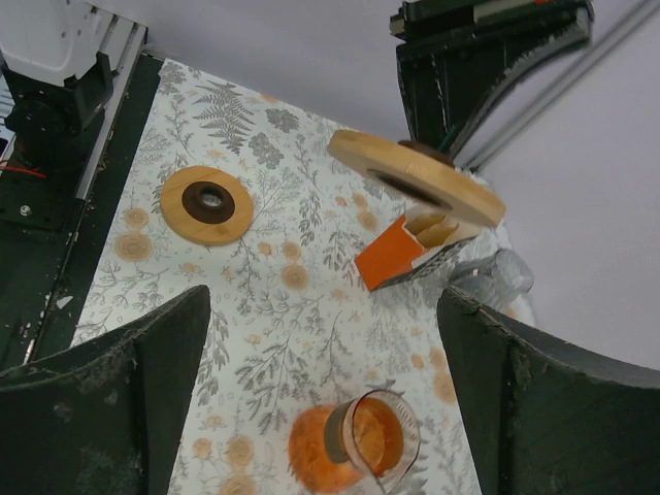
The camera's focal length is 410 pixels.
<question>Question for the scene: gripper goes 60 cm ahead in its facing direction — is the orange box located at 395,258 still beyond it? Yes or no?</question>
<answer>No</answer>
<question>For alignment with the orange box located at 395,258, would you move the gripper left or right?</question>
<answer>Right</answer>
